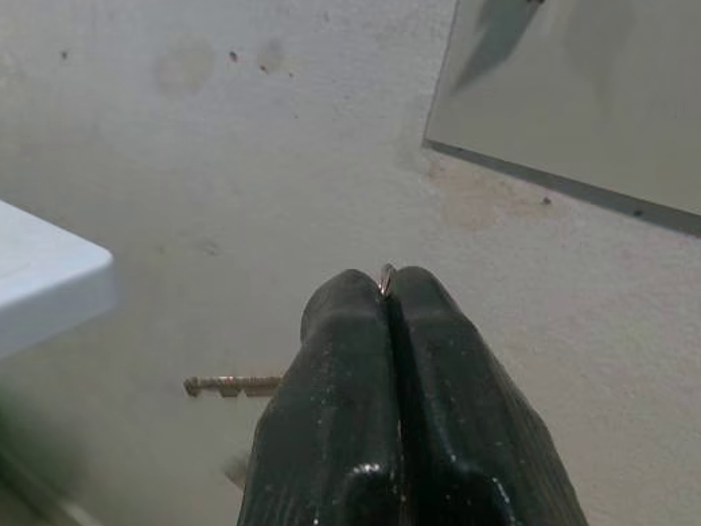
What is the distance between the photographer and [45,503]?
3.045 ft

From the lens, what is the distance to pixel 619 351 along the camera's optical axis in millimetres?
360

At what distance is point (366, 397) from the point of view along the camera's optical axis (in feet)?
0.204

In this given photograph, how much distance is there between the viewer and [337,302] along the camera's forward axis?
8.3 centimetres

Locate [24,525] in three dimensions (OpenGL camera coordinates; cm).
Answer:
(-57.5, -46.4, -94.2)

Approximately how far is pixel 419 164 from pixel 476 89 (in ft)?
0.214

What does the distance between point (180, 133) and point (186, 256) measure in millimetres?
125

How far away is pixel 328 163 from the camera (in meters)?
0.432

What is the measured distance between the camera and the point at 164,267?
0.581 metres

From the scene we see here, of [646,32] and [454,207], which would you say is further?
[454,207]

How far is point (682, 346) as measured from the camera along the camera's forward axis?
340 mm

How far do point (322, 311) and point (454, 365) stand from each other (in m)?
0.023

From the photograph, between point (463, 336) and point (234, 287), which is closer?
point (463, 336)

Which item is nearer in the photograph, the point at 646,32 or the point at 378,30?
the point at 646,32

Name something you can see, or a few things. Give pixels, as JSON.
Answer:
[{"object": "key", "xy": [233, 386]}]

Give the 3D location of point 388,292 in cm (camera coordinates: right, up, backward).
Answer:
(0.6, -0.5, -9.0)

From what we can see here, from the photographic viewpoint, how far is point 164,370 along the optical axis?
64.4cm

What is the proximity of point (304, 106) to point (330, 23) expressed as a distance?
0.211ft
